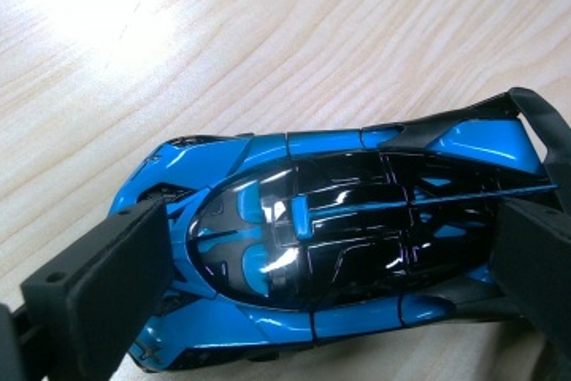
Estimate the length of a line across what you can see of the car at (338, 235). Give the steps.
Physical size ≈ 6.2 cm
Endpoints: (324, 131), (353, 335)
Apparent size = √((353 − 324)² + (335 − 131)²) = 206 px
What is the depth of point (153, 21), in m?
0.16
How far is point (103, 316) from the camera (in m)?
0.06
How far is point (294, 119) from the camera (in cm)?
14.3
